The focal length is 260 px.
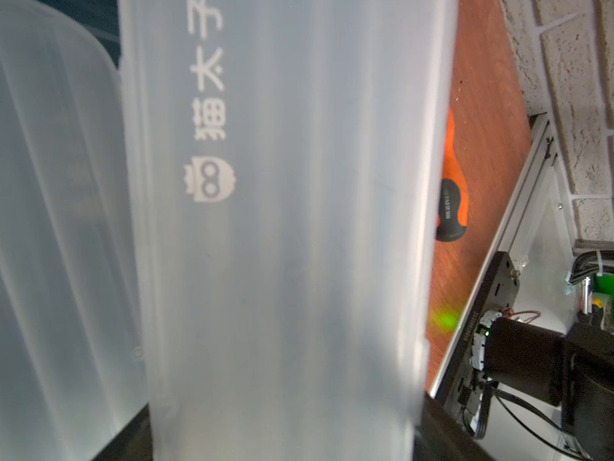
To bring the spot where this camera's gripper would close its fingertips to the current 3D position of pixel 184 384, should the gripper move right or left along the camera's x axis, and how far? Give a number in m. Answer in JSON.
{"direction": "left", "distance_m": 0.023}

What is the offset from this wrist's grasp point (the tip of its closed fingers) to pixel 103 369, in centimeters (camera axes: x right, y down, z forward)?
(-7.7, 0.0, 0.4)

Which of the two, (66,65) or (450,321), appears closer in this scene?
(66,65)

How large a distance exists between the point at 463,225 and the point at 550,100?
33.9 cm

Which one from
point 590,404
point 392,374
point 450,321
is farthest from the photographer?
point 450,321

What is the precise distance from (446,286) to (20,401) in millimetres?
303

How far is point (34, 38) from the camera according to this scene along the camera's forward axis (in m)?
0.080

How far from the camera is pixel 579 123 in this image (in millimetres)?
409

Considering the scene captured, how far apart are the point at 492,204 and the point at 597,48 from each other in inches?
8.63

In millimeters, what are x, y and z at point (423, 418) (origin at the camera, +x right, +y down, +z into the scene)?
(30, 45, 68)

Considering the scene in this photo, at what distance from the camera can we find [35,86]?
81mm

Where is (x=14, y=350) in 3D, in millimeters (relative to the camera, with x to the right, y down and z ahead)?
(-102, 39, 83)

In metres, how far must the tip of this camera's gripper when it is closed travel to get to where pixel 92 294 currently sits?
0.083

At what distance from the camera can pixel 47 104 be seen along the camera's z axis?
0.083 metres

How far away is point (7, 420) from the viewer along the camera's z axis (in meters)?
0.082

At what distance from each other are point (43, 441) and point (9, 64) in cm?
12.4

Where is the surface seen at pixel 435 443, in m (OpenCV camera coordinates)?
(0.031, 0.048, 0.063)

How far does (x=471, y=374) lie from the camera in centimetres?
28.5

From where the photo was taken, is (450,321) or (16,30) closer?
(16,30)

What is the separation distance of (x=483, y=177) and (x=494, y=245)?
0.083 metres

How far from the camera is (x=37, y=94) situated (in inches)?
3.22

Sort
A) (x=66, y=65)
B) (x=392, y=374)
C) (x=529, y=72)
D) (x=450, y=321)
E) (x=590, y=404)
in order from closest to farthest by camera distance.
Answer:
(x=392, y=374)
(x=66, y=65)
(x=590, y=404)
(x=450, y=321)
(x=529, y=72)

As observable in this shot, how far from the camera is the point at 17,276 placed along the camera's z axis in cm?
8.2

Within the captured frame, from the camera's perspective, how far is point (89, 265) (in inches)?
3.66

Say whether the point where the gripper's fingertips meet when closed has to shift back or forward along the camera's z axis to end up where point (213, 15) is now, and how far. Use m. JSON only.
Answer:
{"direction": "back", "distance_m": 0.041}

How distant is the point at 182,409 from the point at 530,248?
503mm

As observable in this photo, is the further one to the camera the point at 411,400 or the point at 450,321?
the point at 450,321
